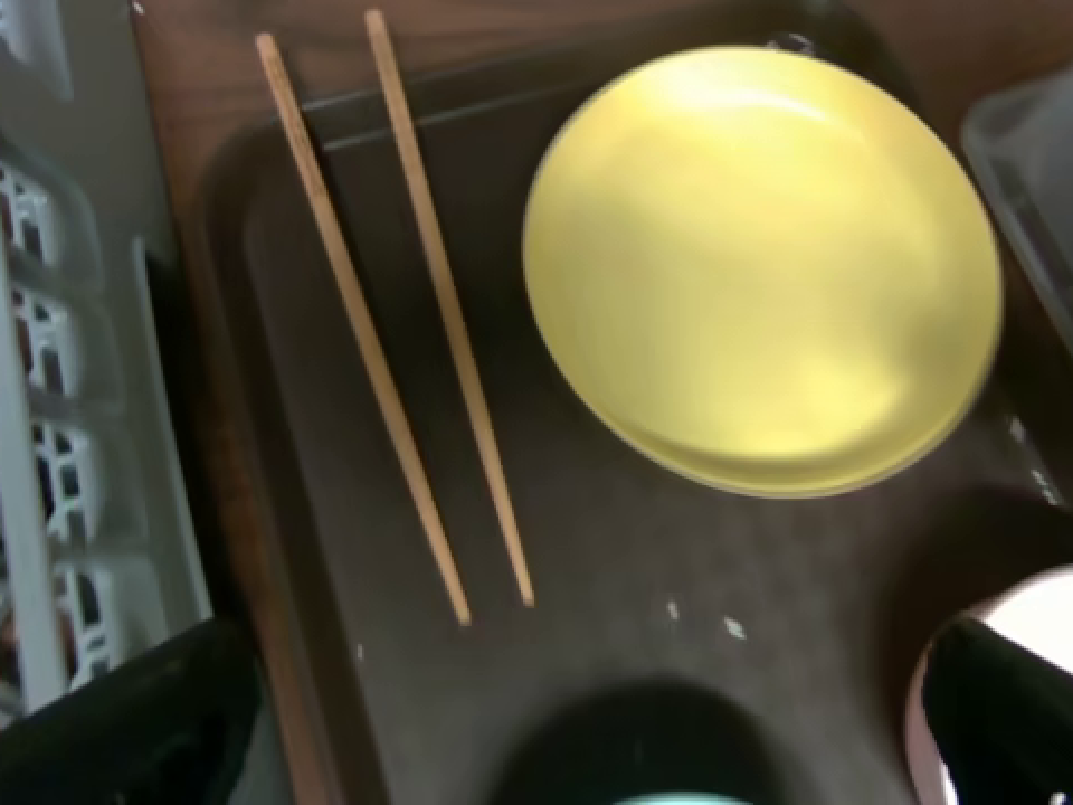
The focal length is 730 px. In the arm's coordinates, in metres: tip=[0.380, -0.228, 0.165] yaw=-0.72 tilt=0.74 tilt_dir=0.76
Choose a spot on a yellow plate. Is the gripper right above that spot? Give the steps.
Yellow plate: at (765, 280)
Going straight down, the gripper lands at: (536, 631)
Error right in the picture ≈ 0.087 m
Error up in the picture ≈ 0.135 m
Picture right, in the arm's axes = (cos(yaw), sin(yaw)) = (cos(-0.72), sin(-0.72)) = (0.752, -0.659)
Picture up, in the arm's axes = (-sin(yaw), cos(yaw)) = (0.659, 0.752)
Move = error right * picture right + error up * picture up = 0.087 * (0.752, -0.659) + 0.135 * (0.659, 0.752) = (0.154, 0.044) m
Target = tip + move = (0.380, -0.228) + (0.154, 0.044) = (0.534, -0.184) m
Length of the move = sqrt(0.154^2 + 0.044^2) = 0.160 m
Lined up (within 0.02 m)? 0.160 >= 0.02, so no
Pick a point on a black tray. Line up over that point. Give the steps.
Black tray: at (825, 578)
Going straight down, the gripper lands at: (536, 631)
Error right in the picture ≈ 0.105 m
Error up in the picture ≈ 0.019 m
Picture right, in the arm's axes = (cos(yaw), sin(yaw)) = (cos(-0.72), sin(-0.72)) = (0.752, -0.659)
Picture up, in the arm's axes = (-sin(yaw), cos(yaw)) = (0.659, 0.752)
Move = error right * picture right + error up * picture up = 0.105 * (0.752, -0.659) + 0.019 * (0.659, 0.752) = (0.091, -0.055) m
Target = tip + move = (0.380, -0.228) + (0.091, -0.055) = (0.471, -0.283) m
Length of the move = sqrt(0.091^2 + (-0.055)^2) = 0.106 m
Lined up before the move (within 0.02 m)? 0.106 >= 0.02, so no
